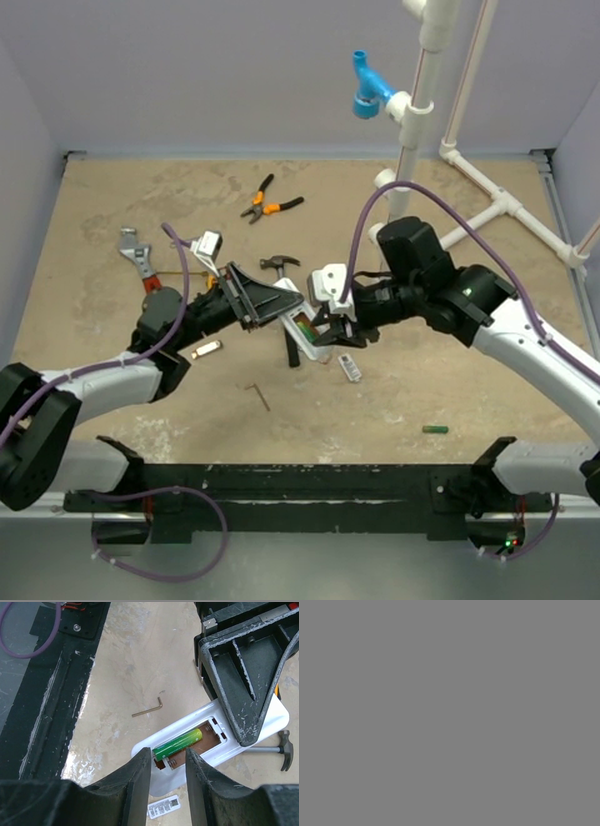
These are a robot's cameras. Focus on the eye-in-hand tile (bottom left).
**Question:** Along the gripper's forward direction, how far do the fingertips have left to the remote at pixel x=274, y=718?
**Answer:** 2.5 centimeters

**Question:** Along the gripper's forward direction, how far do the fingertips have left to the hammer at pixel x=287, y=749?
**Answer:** 14.3 centimeters

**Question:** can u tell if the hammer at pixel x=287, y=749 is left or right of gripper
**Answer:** right

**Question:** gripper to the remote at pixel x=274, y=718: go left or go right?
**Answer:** right

